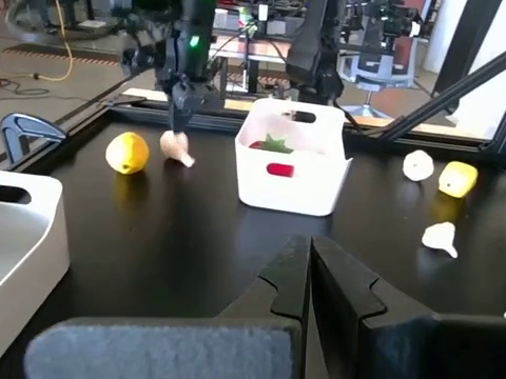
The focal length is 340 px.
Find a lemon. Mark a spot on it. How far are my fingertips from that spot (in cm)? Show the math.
Where the fingertips would meet: pixel (312, 251), depth ≈ 11.0 cm
Lemon: pixel (127, 153), depth ≈ 43.9 cm
Forward = object depth - fingertip depth = 43.9 - 11.0 = 32.9 cm
Right of the fingertips ≈ -20.8 cm
Down from the fingertips ≈ -6.9 cm
Distance = sqrt(forward^2 + right^2 + down^2) = sqrt(32.9^2 + (-20.8)^2 + (-6.9)^2) = 39.5 cm
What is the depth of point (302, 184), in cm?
39.6
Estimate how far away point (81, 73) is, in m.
3.638
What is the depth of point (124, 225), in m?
0.369
